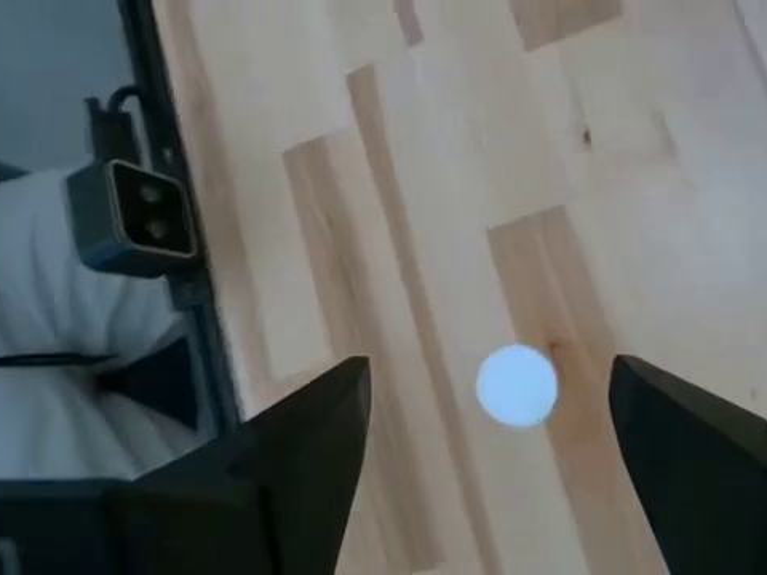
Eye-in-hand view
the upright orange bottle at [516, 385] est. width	2.8 cm
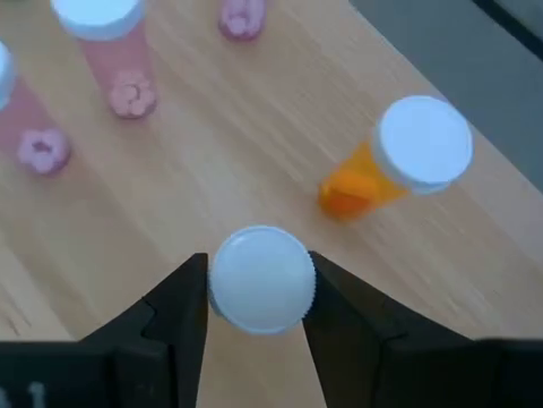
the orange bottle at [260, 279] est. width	2.6 cm
